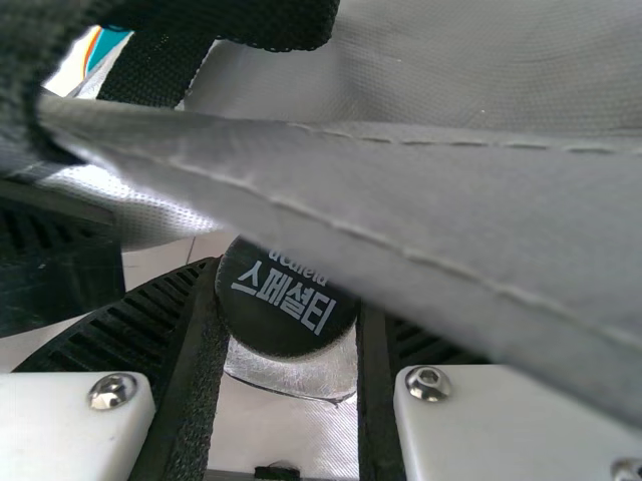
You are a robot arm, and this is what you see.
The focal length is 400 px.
From the viewpoint of this photo, the spot at column 393, row 358 is 77 millimeters away.
Of the spot at column 282, row 331 and the spot at column 500, row 460, the one sitting further away is the spot at column 282, row 331.
Between the spot at column 115, row 300 and the spot at column 470, row 390, the nearer to the camera turns out to be the spot at column 470, row 390.
The camera depth at the spot at column 290, row 296 is 99 millimeters.
The camera depth at the spot at column 483, row 454 is 54 millimeters.
distance from the spot at column 470, row 390 to the spot at column 115, row 300 is roughly 74 millimeters
The estimated distance from the spot at column 282, row 331 to the spot at column 500, row 460 is 57 millimeters.
